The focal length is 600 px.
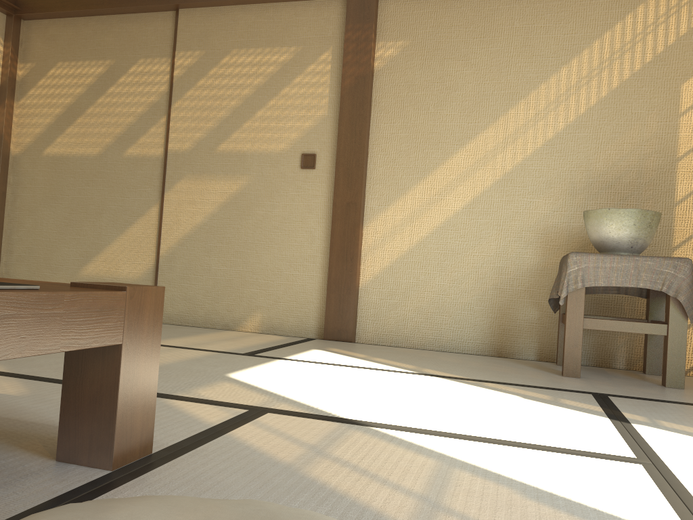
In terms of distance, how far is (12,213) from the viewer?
4615mm

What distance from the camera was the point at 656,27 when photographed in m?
3.40

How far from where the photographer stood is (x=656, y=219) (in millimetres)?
2885

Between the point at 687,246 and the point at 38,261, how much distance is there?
4.38 m

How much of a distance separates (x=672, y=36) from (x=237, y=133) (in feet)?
8.88

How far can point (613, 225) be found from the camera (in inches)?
114

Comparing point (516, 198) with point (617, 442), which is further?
point (516, 198)

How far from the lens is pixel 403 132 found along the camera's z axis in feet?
12.4

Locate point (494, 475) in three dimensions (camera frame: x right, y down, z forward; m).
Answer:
(0.31, 0.45, 1.27)

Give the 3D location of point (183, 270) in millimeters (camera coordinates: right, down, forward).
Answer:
(-1128, 73, 4158)

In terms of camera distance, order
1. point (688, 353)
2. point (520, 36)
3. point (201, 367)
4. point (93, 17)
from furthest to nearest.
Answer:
point (93, 17) → point (520, 36) → point (688, 353) → point (201, 367)

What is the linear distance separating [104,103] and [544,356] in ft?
11.6

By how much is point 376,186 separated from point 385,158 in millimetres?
183

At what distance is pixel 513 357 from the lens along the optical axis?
3.53 metres

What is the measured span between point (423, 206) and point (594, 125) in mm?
1082

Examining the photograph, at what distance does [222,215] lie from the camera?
4.09 m

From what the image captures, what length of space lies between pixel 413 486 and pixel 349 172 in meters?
2.80

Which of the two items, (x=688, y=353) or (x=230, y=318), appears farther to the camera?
(x=230, y=318)

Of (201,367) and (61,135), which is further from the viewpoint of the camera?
(61,135)

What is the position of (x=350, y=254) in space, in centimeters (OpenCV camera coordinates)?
(3, -3, 375)

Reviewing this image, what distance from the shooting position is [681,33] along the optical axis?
3.37 m

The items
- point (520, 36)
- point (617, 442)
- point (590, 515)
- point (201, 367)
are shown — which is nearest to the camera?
point (590, 515)

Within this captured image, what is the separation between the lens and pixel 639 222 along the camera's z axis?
9.38 feet
